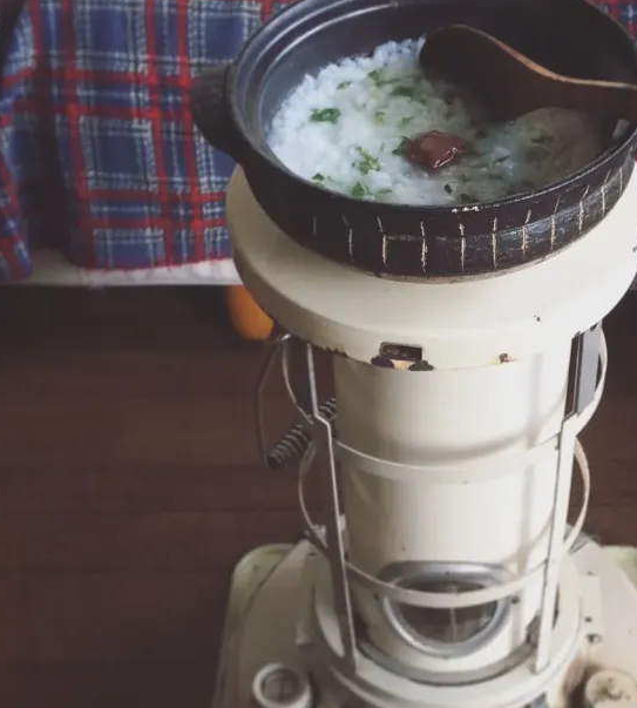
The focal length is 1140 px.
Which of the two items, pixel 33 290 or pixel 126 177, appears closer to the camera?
pixel 126 177

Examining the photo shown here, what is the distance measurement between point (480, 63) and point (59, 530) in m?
0.91

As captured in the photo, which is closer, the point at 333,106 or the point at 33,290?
the point at 333,106

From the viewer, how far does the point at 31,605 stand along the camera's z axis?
4.58ft

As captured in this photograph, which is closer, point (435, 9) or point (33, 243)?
point (435, 9)

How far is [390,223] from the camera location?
0.69m

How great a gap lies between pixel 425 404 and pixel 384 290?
126 millimetres

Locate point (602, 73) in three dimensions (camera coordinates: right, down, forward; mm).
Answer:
(196, -193, 791)

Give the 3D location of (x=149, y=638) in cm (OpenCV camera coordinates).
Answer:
(-20, 33, 134)

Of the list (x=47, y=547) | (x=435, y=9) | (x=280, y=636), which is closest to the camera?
(x=435, y=9)

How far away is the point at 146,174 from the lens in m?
1.43

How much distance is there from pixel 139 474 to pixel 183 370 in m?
0.20

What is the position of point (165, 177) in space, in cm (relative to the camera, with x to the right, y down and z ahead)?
(-19, -21, 144)

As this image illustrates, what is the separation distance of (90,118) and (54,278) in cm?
29

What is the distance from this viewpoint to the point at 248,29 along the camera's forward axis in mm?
1349

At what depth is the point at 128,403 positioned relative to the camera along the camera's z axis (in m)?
1.64

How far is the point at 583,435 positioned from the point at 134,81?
730 mm

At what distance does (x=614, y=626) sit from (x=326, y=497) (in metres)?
0.43

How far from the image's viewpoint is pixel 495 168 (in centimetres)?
79

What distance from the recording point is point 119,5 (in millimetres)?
1356

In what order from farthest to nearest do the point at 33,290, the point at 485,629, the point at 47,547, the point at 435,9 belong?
1. the point at 33,290
2. the point at 47,547
3. the point at 485,629
4. the point at 435,9

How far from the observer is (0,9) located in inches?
57.7

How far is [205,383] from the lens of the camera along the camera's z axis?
5.44ft
